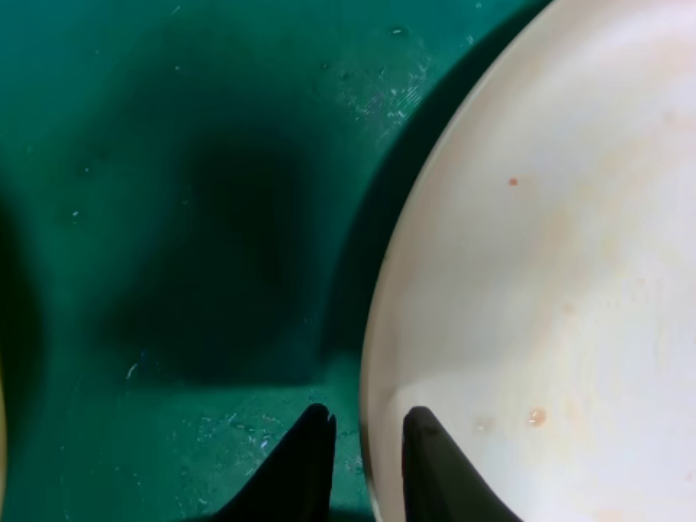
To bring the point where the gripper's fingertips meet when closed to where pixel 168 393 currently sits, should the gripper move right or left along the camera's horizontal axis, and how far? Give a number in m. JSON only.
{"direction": "left", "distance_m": 0.043}

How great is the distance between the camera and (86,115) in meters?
0.09

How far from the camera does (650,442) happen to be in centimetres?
12.8

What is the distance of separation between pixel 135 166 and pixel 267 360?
0.161 feet

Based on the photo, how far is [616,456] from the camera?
5.00 inches

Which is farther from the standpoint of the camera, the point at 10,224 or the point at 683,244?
the point at 683,244

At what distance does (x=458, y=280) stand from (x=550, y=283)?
0.94 inches

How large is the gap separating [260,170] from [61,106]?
38 millimetres

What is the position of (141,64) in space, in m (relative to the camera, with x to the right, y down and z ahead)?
(-0.039, -0.037, 0.090)

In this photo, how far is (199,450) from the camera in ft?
0.36

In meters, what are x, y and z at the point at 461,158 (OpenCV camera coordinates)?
(0.025, -0.022, 0.100)

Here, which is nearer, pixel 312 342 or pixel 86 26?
pixel 86 26

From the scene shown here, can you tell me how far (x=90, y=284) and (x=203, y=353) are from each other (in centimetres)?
2.7

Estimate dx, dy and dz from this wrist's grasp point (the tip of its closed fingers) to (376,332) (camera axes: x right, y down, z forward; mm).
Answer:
(3, -18, 11)

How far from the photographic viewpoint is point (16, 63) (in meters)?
0.09

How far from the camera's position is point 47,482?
0.11 metres

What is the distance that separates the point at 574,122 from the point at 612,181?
1.8 centimetres

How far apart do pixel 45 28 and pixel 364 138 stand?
6.2cm

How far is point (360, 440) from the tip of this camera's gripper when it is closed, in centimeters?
2.1

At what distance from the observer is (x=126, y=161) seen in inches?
3.70

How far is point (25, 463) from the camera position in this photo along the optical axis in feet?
0.35

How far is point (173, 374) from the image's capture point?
0.345 ft

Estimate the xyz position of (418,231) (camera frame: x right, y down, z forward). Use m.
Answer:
(0.016, -0.007, 0.103)

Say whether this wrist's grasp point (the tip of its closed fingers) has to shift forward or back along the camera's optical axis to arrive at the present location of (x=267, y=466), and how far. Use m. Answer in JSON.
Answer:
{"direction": "back", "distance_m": 0.026}
